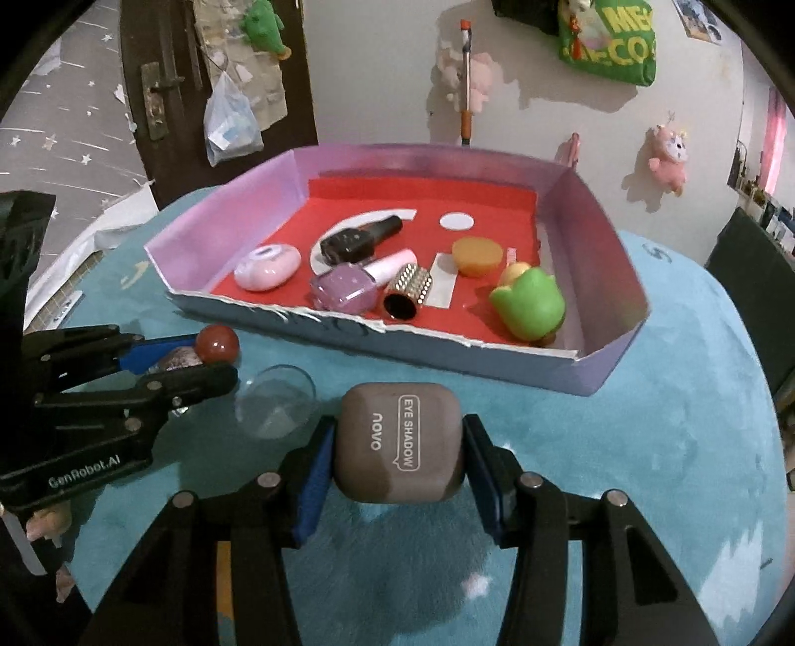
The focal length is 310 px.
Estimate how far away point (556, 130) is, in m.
0.767
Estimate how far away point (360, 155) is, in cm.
28.7
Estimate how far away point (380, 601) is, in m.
0.092
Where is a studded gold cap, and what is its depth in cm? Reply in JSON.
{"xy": [410, 292], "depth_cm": 17.4}
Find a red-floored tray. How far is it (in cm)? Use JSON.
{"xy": [610, 348], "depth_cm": 11.2}
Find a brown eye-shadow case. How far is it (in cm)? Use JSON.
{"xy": [400, 447], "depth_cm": 10.4}
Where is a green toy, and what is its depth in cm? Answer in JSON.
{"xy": [529, 307], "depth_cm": 15.6}
